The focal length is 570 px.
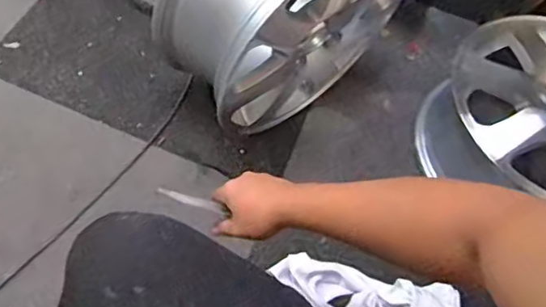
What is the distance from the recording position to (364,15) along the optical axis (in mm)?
1015

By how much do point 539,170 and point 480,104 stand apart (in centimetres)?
14.7

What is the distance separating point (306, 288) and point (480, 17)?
0.949 m

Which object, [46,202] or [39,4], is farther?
[39,4]

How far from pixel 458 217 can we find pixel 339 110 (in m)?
0.619

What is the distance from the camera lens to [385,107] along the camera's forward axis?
1.123 meters

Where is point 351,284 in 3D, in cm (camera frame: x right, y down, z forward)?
(12.2, 20.8, 93.3)

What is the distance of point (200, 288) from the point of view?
1.441 feet

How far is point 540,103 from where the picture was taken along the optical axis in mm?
985

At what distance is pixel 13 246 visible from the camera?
860 mm

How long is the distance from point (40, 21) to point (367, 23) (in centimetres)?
64.0

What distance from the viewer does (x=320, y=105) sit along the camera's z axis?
1077 millimetres

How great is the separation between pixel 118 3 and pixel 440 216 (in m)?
0.891

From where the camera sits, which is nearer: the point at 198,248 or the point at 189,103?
the point at 198,248

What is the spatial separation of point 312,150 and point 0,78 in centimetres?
60.5

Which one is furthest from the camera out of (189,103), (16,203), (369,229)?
(189,103)

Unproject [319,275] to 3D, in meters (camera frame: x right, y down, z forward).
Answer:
(0.073, 0.195, 0.938)

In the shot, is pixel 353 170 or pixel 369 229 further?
pixel 353 170

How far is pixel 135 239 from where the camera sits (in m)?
0.440

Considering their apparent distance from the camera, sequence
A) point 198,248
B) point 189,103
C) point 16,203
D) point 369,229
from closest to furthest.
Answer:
point 198,248 < point 369,229 < point 16,203 < point 189,103

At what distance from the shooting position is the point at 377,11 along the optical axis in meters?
1.012

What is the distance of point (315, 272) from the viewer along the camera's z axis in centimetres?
93.6

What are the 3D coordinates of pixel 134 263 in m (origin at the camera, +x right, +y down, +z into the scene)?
(-0.106, 0.084, 0.431)
